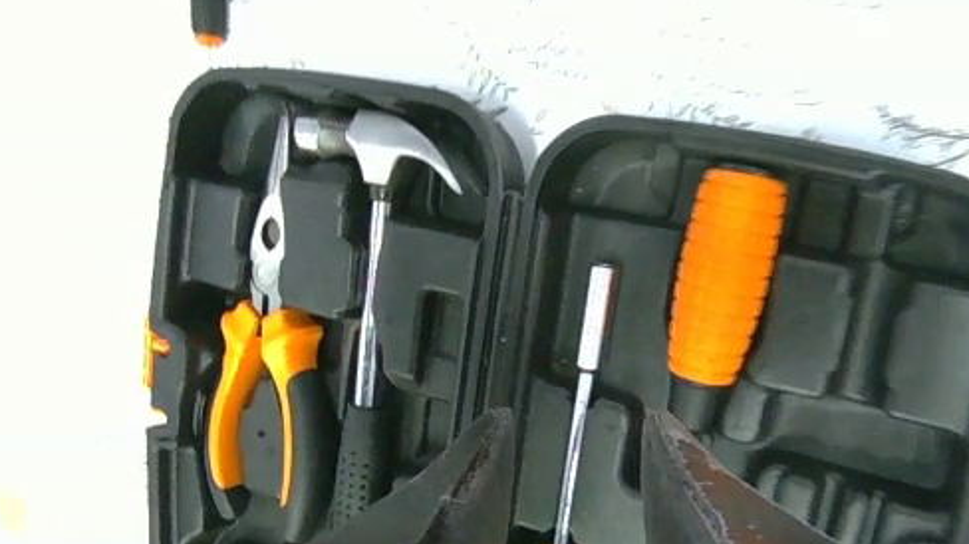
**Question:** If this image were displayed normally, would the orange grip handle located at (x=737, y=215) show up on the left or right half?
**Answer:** right

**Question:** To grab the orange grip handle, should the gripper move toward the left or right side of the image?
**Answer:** right

